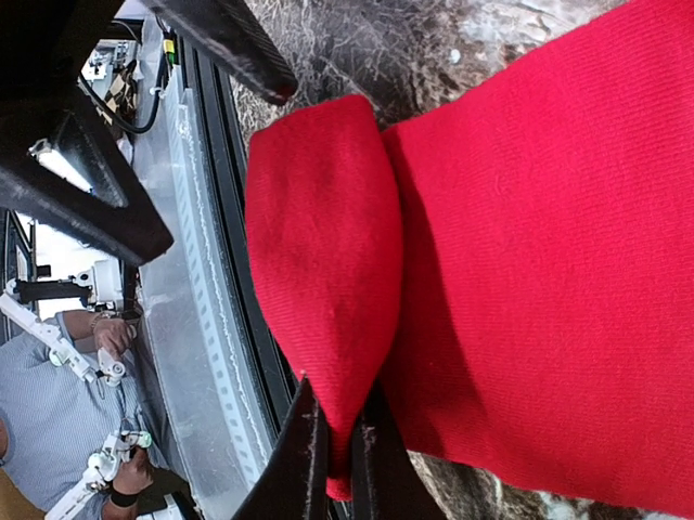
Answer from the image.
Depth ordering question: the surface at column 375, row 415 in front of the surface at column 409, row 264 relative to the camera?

Yes.

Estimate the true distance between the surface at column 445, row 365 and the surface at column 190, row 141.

216 mm.

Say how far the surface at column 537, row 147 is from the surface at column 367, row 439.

56 mm.

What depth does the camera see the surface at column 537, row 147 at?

54 mm.

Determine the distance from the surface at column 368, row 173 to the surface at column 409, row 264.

22 mm.

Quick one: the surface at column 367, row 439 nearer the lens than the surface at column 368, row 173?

Yes.

